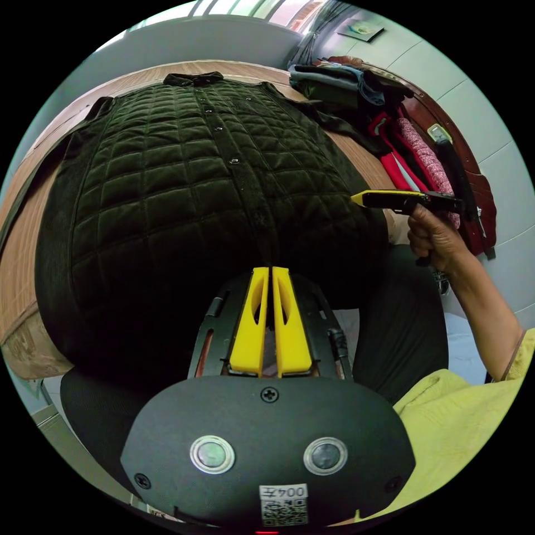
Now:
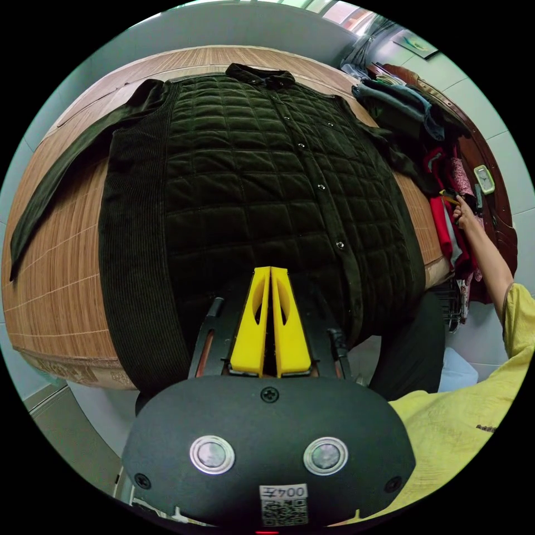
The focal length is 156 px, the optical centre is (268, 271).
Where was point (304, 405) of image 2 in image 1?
on the gripper
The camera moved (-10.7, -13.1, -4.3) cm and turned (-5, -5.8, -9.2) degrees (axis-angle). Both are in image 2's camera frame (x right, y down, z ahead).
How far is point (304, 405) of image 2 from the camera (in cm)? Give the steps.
Match in image 1: it moves with the camera, so can't triangulate
Estimated depth ≈ 4.2 cm
